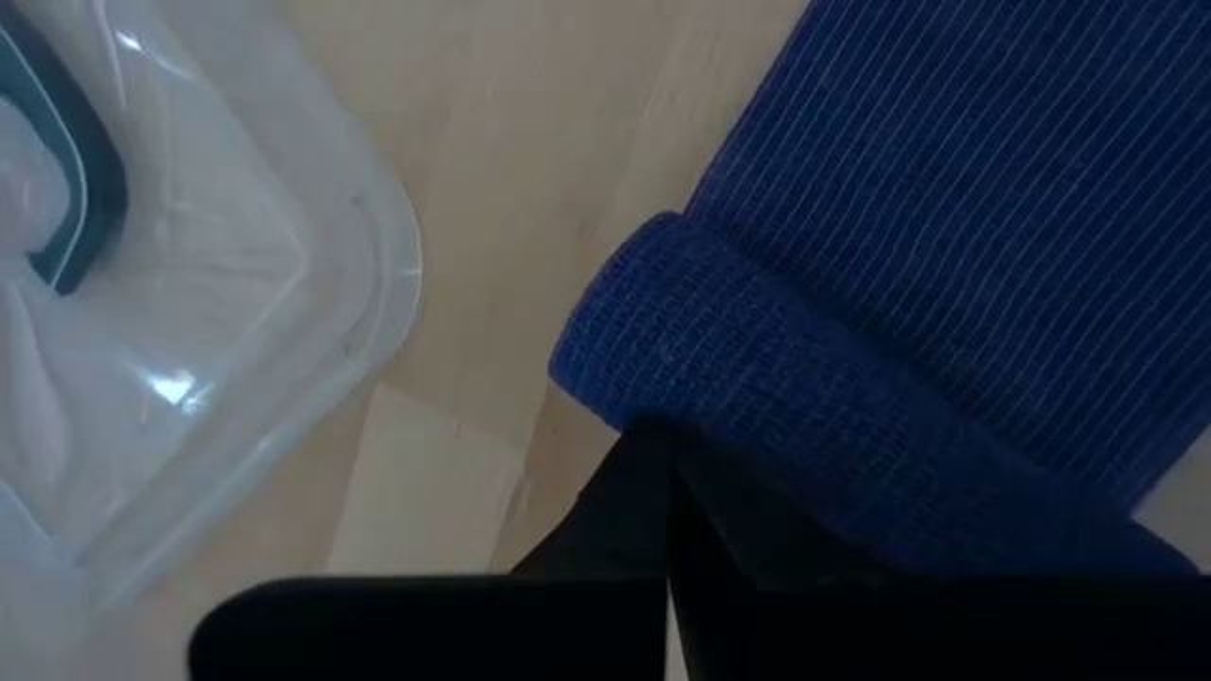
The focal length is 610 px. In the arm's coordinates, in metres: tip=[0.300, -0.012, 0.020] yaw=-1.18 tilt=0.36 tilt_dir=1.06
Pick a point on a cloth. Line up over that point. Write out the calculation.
Cloth: pixel (948, 210)
Spot straight below the gripper: (679, 430)
Gap right in the picture ≈ 0.046 m
Gap up in the picture ≈ 0.041 m
Picture right, in the arm's axes = (cos(yaw), sin(yaw)) = (cos(-1.18), sin(-1.18)) = (0.381, -0.925)
Picture up, in the arm's axes = (-sin(yaw), cos(yaw)) = (0.925, 0.381)
Move = gap right × picture right + gap up × picture up = 0.046 × (0.381, -0.925) + 0.041 × (0.925, 0.381) = (0.055, -0.027) m
New position = tip + move = (0.300, -0.012) + (0.055, -0.027) = (0.355, -0.039) m
Length of the move = √(0.055² + (-0.027)²) = 0.061 m
Lined up already (within 0.02 m)? 0.061 ≥ 0.02, so no
